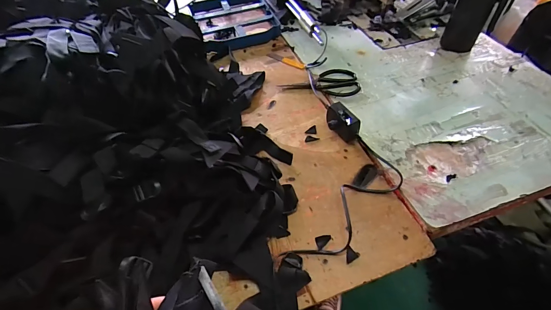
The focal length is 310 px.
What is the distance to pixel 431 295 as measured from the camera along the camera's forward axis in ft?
3.408

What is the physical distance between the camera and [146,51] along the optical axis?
470mm

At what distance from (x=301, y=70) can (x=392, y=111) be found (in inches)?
9.04

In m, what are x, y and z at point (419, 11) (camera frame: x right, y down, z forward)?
(0.376, -0.376, 0.822)

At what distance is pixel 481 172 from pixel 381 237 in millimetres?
208

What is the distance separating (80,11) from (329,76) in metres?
0.506

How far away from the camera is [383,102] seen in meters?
0.654

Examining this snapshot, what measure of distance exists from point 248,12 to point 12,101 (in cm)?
64.8

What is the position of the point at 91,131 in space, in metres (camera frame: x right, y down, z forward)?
(-0.259, -0.032, 0.441)

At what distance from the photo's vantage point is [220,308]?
0.307 meters

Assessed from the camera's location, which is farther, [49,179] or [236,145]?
[236,145]

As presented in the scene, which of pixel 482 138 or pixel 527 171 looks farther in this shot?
pixel 482 138

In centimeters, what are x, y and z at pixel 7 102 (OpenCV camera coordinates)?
(-37.3, -7.3, 43.7)

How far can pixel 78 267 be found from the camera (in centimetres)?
39.4

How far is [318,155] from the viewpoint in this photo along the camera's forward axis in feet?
1.929

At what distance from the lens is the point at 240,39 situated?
78.2 centimetres

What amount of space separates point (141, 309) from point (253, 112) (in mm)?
455

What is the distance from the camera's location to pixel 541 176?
50.5 cm

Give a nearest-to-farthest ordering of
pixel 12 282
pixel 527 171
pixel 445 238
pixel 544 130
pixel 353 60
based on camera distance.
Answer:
pixel 12 282 → pixel 527 171 → pixel 544 130 → pixel 353 60 → pixel 445 238

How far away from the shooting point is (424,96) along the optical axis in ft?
2.167

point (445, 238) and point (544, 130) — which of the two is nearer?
point (544, 130)

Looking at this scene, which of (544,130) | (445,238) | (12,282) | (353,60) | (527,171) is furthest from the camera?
(445,238)

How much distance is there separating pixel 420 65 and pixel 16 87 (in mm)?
766
